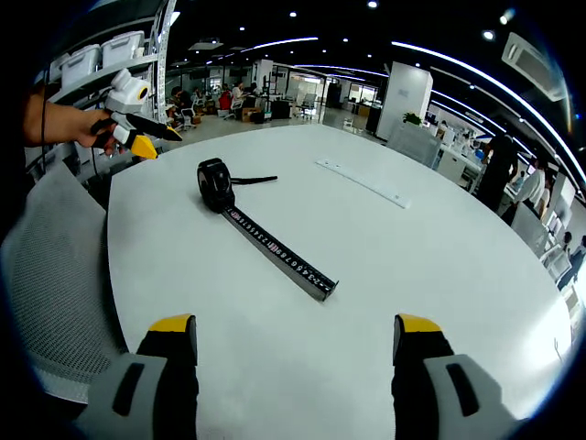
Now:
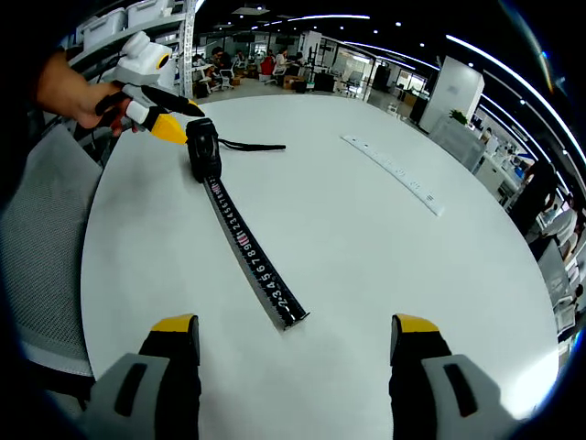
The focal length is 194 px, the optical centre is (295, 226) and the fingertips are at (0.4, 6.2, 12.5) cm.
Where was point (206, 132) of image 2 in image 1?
[220, 170]
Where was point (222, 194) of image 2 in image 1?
[243, 219]
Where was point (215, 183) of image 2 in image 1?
[233, 212]
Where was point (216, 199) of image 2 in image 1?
[239, 223]
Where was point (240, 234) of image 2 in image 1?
[270, 244]
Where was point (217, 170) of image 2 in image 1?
[232, 201]
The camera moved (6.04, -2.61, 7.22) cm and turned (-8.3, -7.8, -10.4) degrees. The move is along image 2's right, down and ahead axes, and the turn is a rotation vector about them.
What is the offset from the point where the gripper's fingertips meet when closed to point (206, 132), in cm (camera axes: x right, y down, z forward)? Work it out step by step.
In image 1: (220, 170)
Lens distortion: too large to triangulate
Estimated depth ~ 22.9 cm
Right of the camera ~ -12.6 cm
Down from the camera ~ -13.3 cm
Offset = (right, down, depth) - fingertips = (-12.6, -13.3, 22.9) - (0.4, 6.2, 12.5) = (-13.0, -19.5, 10.4) cm
Would closing now pinch that exact spot? no
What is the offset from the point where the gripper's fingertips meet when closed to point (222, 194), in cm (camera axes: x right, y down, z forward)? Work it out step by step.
In image 1: (243, 219)
Lens distortion: too large to triangulate
Estimated depth ~ 24.1 cm
Right of the camera ~ -9.8 cm
Down from the camera ~ -4.2 cm
Offset = (right, down, depth) - fingertips = (-9.8, -4.2, 24.1) - (0.4, 6.2, 12.5) = (-10.2, -10.4, 11.6) cm
Would closing now pinch that exact spot? no
